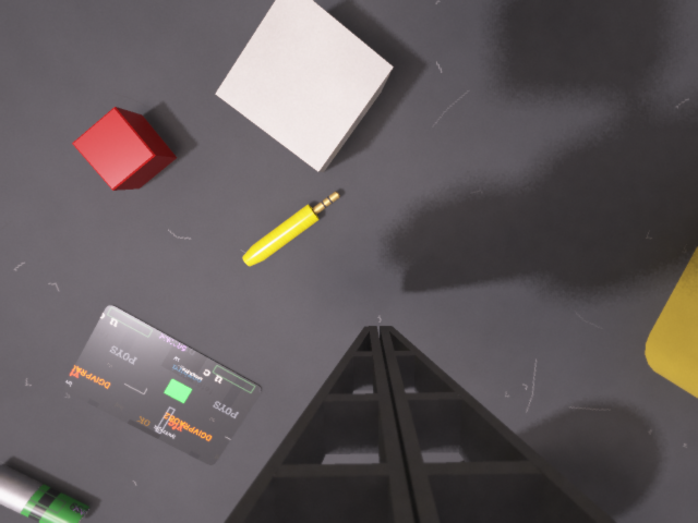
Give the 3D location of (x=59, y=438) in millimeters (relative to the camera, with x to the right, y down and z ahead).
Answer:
(-151, 92, 210)

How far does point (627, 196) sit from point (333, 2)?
160 mm

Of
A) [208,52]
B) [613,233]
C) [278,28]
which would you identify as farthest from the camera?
[613,233]

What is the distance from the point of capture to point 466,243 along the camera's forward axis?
0.19 m

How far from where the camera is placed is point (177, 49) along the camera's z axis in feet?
0.57

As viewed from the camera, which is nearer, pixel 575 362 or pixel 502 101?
pixel 502 101

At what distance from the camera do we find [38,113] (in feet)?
0.58

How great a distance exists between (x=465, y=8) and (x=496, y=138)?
0.185 feet

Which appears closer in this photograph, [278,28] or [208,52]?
[278,28]

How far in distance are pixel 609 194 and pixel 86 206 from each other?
0.24m

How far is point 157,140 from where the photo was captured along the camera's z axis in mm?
174

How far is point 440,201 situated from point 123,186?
13.8 centimetres

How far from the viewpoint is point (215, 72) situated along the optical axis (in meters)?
0.17

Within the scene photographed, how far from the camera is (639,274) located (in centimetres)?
19.8

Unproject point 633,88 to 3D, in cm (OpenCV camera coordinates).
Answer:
(12.7, -7.7, 18.0)

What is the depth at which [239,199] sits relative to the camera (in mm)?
187

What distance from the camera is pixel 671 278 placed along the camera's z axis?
199 mm
